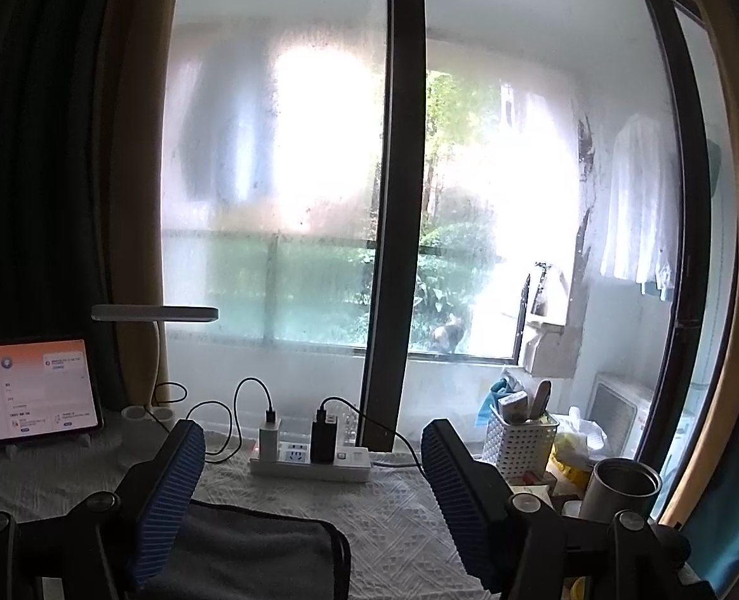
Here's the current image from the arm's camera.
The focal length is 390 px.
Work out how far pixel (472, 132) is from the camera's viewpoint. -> 71.2 cm
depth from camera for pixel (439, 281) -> 75.1 cm
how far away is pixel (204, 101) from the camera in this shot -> 67.1 cm
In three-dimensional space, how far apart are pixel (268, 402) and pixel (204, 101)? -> 64.2 cm
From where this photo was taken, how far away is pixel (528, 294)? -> 78.3 cm
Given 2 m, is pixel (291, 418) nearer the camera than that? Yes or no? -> yes
